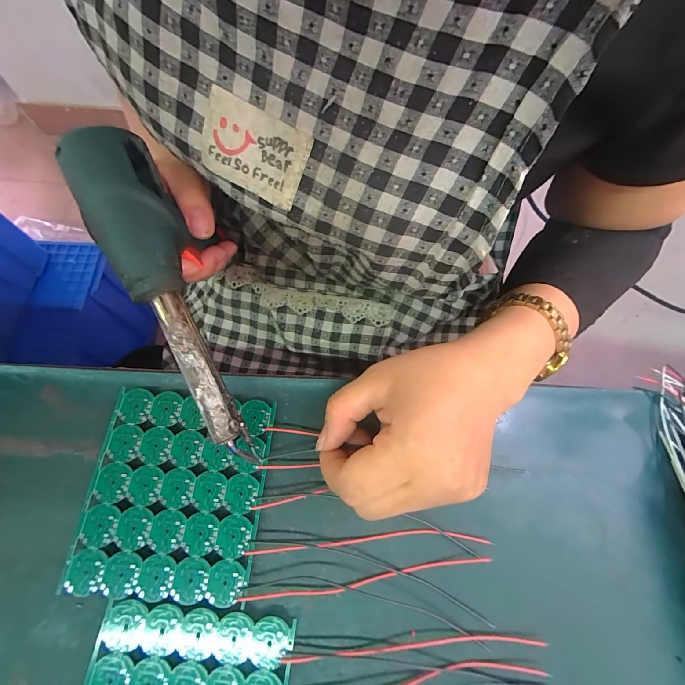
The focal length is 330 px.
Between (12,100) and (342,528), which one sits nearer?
(342,528)

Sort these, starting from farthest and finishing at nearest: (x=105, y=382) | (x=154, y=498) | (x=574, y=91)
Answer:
(x=105, y=382)
(x=154, y=498)
(x=574, y=91)

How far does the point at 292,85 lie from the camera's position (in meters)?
0.16

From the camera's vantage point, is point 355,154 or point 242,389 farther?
point 242,389

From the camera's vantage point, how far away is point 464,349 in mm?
184

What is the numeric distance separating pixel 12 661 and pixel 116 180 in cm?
24.4

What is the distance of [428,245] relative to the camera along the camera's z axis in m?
0.18

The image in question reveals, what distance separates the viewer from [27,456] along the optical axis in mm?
196

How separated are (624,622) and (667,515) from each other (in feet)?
0.23

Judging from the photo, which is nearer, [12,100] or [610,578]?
[610,578]

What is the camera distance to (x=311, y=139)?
0.540 ft

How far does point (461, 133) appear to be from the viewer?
0.456 ft

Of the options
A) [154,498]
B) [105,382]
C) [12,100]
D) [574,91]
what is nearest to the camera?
[574,91]

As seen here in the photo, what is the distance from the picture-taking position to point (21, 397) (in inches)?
8.23

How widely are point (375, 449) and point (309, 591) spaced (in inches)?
3.83

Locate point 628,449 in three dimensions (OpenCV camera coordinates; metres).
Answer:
(0.196, 0.074, 0.227)

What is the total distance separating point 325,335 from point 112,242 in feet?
0.58

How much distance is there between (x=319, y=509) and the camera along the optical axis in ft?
0.65

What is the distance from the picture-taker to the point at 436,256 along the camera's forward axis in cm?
18.1

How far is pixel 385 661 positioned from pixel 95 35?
0.37 m

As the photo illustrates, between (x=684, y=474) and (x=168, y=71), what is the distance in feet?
1.24

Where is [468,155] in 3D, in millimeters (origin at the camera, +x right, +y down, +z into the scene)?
(55, -81, 143)

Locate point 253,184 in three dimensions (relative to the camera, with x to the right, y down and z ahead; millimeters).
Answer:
(-50, -89, 185)
